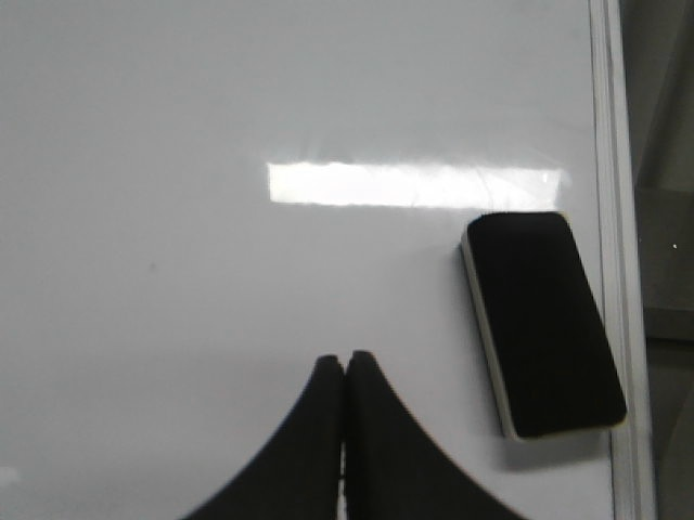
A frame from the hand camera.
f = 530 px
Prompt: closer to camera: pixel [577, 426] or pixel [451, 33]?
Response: Closer: pixel [577, 426]

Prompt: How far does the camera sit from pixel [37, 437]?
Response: 259 millimeters, roughly.

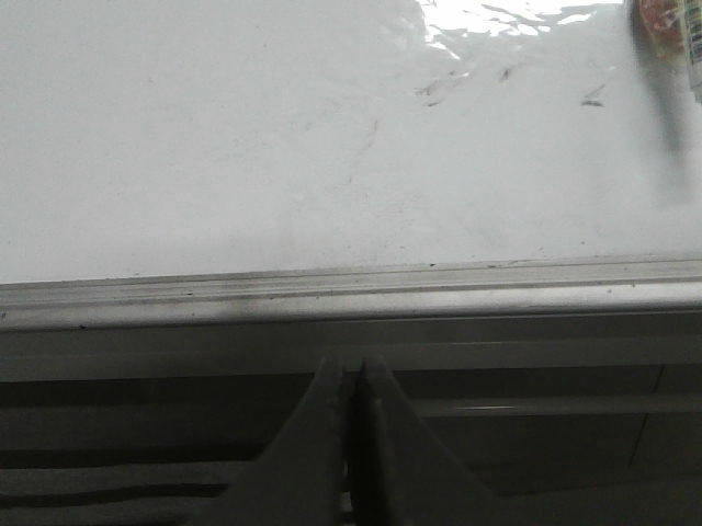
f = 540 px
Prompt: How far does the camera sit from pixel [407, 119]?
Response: 215 millimeters, roughly.

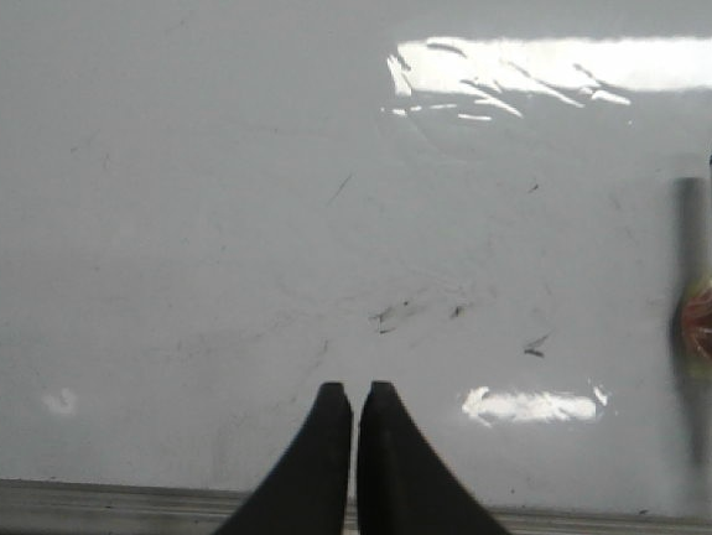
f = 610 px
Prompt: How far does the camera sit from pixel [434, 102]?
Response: 263 millimeters, roughly.

